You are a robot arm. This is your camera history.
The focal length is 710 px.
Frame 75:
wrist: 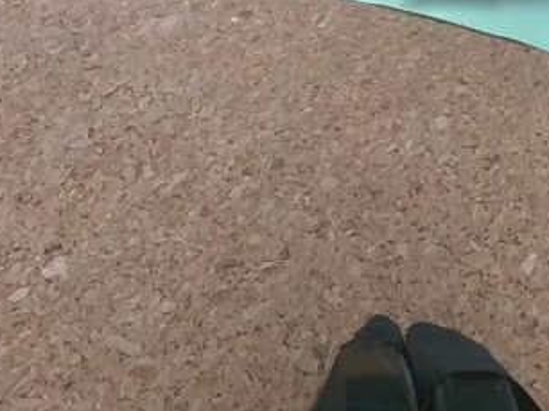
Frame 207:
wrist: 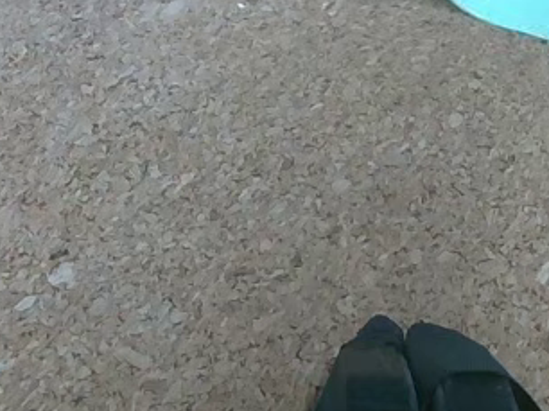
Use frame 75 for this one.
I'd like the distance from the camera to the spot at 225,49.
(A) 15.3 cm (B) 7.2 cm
A

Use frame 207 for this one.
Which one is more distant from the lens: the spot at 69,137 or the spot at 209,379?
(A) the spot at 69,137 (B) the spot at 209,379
A

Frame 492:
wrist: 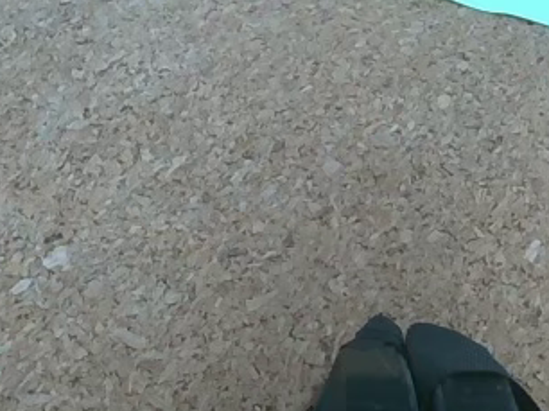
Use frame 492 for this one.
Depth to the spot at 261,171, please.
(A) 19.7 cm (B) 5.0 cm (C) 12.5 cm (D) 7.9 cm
C

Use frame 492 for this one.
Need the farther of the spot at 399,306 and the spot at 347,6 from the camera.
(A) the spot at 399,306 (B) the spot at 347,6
B

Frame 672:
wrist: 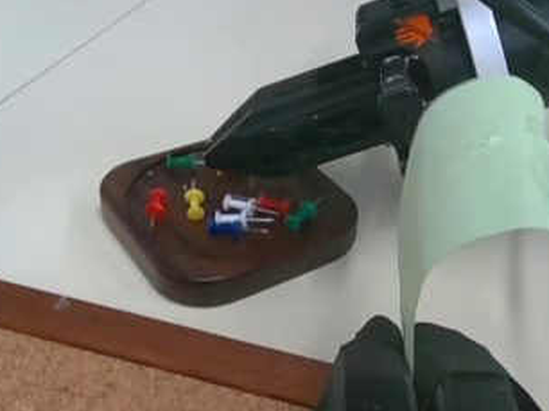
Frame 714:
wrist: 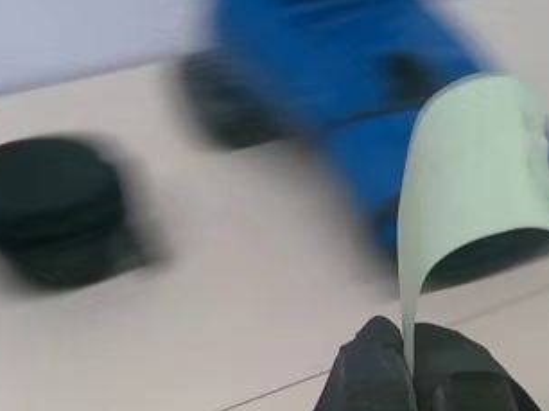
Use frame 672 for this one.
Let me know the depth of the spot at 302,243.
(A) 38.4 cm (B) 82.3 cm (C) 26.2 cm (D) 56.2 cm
C

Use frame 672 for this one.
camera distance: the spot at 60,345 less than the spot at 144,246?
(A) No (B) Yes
B

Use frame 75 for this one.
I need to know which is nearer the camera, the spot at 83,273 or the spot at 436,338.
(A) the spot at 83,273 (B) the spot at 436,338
B

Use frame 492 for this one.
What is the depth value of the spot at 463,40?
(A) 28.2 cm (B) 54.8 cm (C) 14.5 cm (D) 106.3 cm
C

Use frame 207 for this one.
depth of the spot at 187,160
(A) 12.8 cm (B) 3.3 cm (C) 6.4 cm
A

